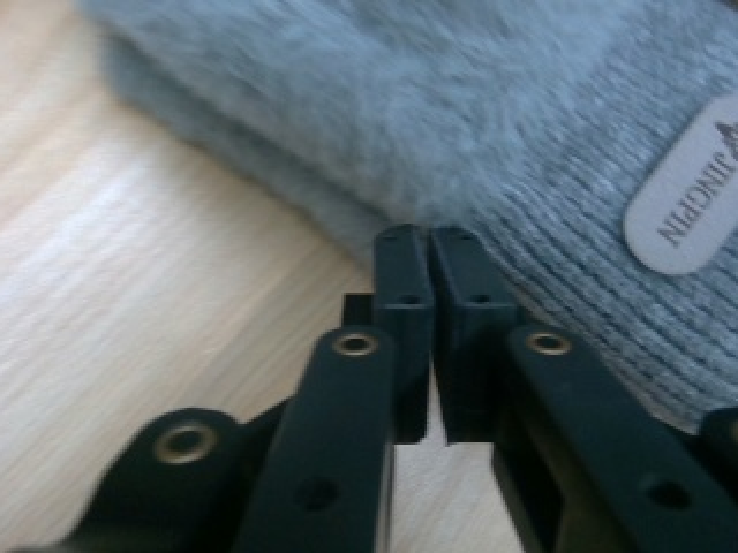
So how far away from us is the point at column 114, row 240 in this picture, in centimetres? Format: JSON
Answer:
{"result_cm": 12.6}
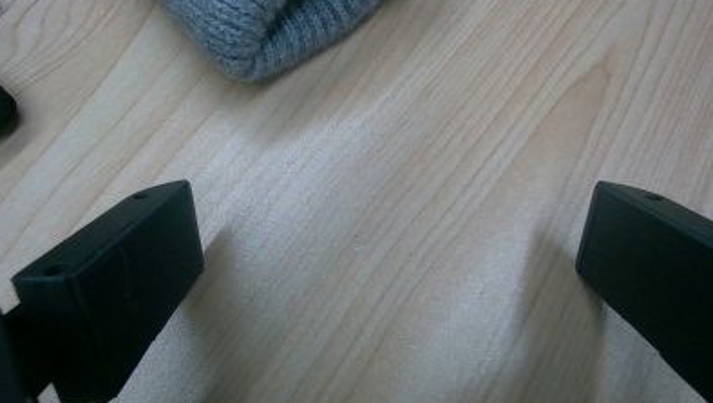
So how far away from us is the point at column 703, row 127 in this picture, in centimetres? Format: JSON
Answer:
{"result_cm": 11.1}
